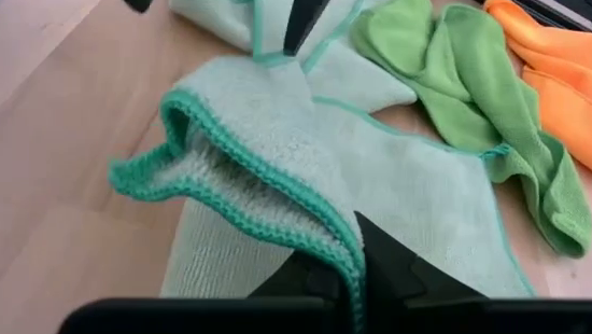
Of pixel 199,169 and pixel 494,227, the one in front from the camera's view is pixel 199,169.
The depth of pixel 393,306 is 0.061 meters.
Looking through the camera, pixel 149,29 is about 0.246 meters away.
In this image, the depth of pixel 201,185 is roughly 0.087 meters.
The distance from pixel 95,21 to pixel 494,227 is 0.321 meters.
